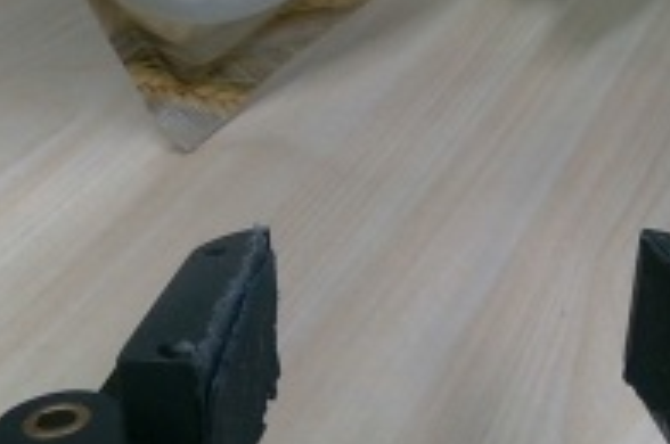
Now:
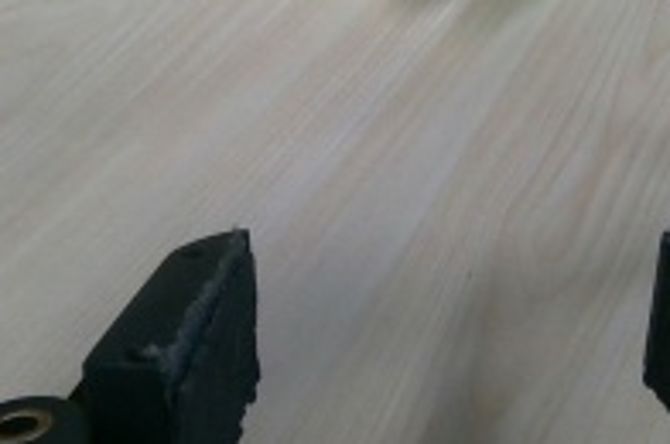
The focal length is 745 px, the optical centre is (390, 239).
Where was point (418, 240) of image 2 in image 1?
[511, 272]
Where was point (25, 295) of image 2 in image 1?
[120, 313]
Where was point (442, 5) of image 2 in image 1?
[534, 19]
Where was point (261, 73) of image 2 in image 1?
[351, 87]
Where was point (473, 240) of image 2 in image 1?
[567, 274]
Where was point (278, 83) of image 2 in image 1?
[368, 98]
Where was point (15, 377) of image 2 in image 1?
hidden
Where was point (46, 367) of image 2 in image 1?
hidden
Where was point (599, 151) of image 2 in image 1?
out of view
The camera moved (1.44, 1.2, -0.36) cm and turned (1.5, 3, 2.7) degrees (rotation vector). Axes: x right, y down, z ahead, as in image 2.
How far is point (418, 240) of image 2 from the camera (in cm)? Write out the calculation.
Same point in image 1: (511, 272)
Lens distortion: small
Without the rotation = (511, 272) rotated by (-1.5, -3, -2.7) degrees = (473, 286)
Disparity in x = 473 - 418 = 55 px
Pixels from centre = 473 - 390 = 83 px
Depth = (focal length * move right - pixels from centre * move ahead) / disparity = (745 * 1.44 - 83 * (-0.36)) / 55 = (1072.8 - (-29.88)) / 55 = 1102.68 / 55 = 20.0 cm
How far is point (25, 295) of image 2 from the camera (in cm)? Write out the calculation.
Same point in image 1: (120, 313)
Lens distortion: small
Without the rotation = (120, 313) rotated by (-1.5, -3, -2.7) degrees = (78, 348)
Disparity in x = 78 - 25 = 53 px
Pixels from centre = 78 - 390 = -312 px
Depth = (focal length * move right - pixels from centre * move ahead) / disparity = (745 * 1.44 - (-312) * (-0.36)) / 53 = (1072.8 - 112.32) / 53 = 960.48 / 53 = 18.1 cm
